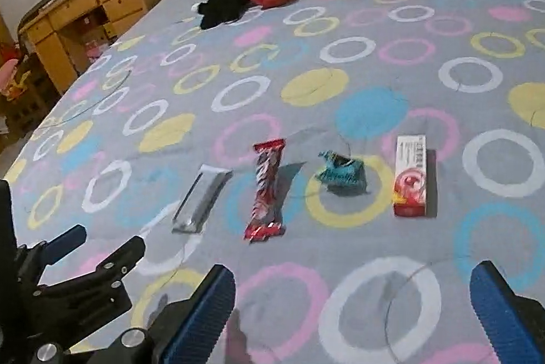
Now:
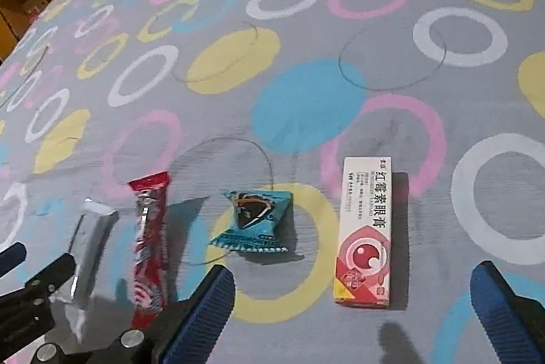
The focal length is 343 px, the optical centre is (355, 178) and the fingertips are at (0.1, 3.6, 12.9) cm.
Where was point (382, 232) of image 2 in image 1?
[421, 171]
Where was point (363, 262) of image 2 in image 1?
[410, 184]
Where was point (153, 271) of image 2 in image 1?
[268, 198]
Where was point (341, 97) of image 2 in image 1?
[392, 109]
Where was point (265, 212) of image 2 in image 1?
[350, 162]
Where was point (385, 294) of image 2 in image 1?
[423, 201]
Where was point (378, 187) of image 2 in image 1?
[418, 150]
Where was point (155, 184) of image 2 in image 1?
[276, 145]
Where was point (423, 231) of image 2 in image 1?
[445, 178]
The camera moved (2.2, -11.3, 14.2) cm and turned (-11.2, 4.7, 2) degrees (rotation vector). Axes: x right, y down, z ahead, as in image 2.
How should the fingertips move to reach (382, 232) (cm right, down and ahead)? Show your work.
In image 1: (421, 171)
Lens distortion: small
With the camera's turn undone = (421, 171) rotated by (11.2, -4.7, -2) degrees = (392, 101)
Parallax in y = 101 - 232 = -131 px
Pixels from centre = 101 - 178 = -77 px
Depth = (focal length * move down - pixels from centre * move ahead) / parallax = (343 * (-11.3) - (-77) * 14.2) / (-131) = (-3875.9 - (-1093.4)) / (-131) = -2782.5 / (-131) = 21.2 cm
Right of the camera = (x - centre x) * depth / focal length = (382 - 355) * 21.2 / 343 = 1.7 cm
Down from the camera = (y - centre y) * depth / focal length = (232 - 178) * 21.2 / 343 = 3.3 cm
Offset = (right, down, depth) - fingertips = (1.7, 3.3, 21.2) - (0.1, 3.6, 12.9) = (1.6, -0.3, 8.3) cm
Between the fingers? no
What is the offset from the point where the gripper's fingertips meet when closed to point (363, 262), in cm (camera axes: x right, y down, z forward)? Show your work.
In image 1: (410, 184)
Lens distortion: small
With the camera's turn undone = (410, 184) rotated by (11.2, -4.7, -2) degrees = (381, 115)
Parallax in y = 115 - 262 = -147 px
Pixels from centre = 115 - 178 = -63 px
Depth = (focal length * move down - pixels from centre * move ahead) / parallax = (343 * (-11.3) - (-63) * 14.2) / (-147) = (-3875.9 - (-894.6)) / (-147) = -2981.3 / (-147) = 20.3 cm
Right of the camera = (x - centre x) * depth / focal length = (363 - 355) * 20.3 / 343 = 0.5 cm
Down from the camera = (y - centre y) * depth / focal length = (262 - 178) * 20.3 / 343 = 5.0 cm
Offset = (right, down, depth) - fingertips = (0.5, 5.0, 20.3) - (0.1, 3.6, 12.9) = (0.4, 1.4, 7.4) cm
Between the fingers? no
